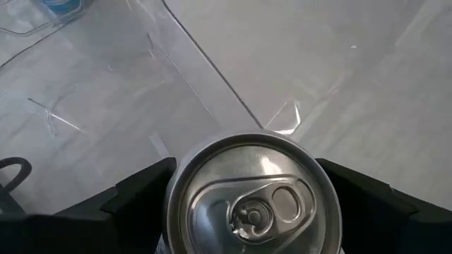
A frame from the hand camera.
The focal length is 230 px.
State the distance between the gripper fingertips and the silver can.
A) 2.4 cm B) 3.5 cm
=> B) 3.5 cm
